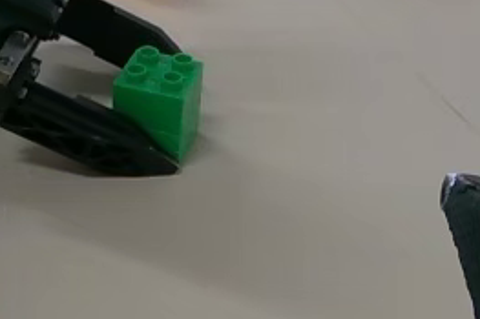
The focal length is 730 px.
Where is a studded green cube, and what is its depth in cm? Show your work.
Location: (159, 86)
Endpoints: (125, 65), (198, 117)
Size in pixels = sqrt((198 - 125)^2 + (117 - 65)^2) = 90 px
Real size: about 3.8 cm
Distance = focal length * real size / size in pixels = 730 * 3.8 / 90 = 30.8 cm
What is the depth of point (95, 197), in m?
0.284
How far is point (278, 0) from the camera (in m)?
0.434
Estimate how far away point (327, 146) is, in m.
0.317
